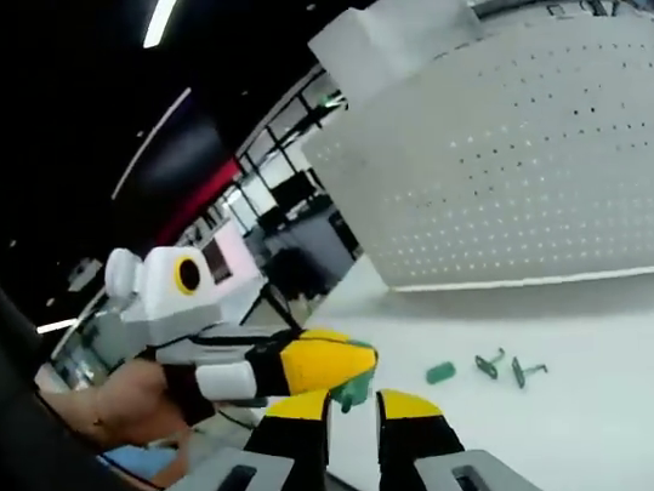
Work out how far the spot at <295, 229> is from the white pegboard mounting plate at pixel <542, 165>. 2534 millimeters.
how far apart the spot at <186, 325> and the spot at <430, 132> 356 millimeters.
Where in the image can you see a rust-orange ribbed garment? No rust-orange ribbed garment in this image.
